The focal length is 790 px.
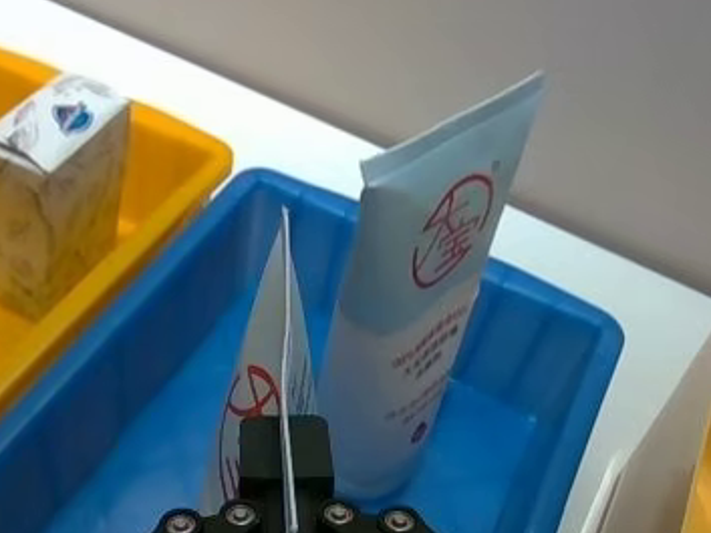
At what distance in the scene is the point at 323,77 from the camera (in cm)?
49.8

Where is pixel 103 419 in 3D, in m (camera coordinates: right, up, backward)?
(-0.097, -0.059, -0.294)

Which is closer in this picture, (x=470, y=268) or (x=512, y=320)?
(x=470, y=268)

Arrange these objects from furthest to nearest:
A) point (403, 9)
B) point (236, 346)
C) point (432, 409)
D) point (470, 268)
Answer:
point (403, 9) > point (236, 346) > point (432, 409) > point (470, 268)

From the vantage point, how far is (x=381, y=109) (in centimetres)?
49.1

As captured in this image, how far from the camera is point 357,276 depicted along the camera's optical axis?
0.22 m

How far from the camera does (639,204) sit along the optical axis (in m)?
0.45

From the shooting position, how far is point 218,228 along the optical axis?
1.119 ft

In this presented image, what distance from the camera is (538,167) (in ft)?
1.51

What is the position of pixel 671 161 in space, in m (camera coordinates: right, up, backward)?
(0.155, 0.051, -0.422)

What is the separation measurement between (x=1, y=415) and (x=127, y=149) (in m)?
0.14

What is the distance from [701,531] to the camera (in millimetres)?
350

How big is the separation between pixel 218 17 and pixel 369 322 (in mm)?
334

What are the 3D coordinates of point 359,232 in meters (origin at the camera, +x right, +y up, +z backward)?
(0.001, 0.009, -0.211)

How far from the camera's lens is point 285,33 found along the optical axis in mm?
490

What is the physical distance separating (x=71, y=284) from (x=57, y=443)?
110 millimetres

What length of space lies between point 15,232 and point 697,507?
1.036ft

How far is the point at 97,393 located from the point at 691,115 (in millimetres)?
304

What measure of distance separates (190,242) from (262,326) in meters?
0.15

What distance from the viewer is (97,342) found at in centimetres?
27.2

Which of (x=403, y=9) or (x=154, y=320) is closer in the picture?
(x=154, y=320)

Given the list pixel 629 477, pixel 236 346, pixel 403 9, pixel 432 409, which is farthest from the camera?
pixel 403 9

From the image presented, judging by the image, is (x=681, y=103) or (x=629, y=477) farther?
(x=681, y=103)
